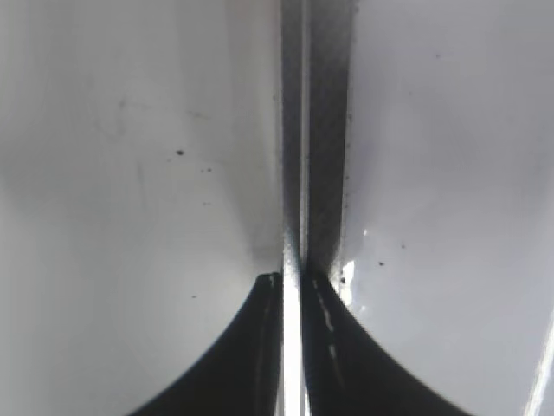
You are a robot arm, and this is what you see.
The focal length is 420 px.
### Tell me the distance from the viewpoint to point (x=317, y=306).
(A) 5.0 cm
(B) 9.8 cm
(B)

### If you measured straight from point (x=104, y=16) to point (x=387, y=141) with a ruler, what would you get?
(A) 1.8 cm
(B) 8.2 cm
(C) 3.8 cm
(B)

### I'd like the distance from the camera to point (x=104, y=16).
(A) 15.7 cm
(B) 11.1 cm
(B)

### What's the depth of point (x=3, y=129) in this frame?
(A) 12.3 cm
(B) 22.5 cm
(A)

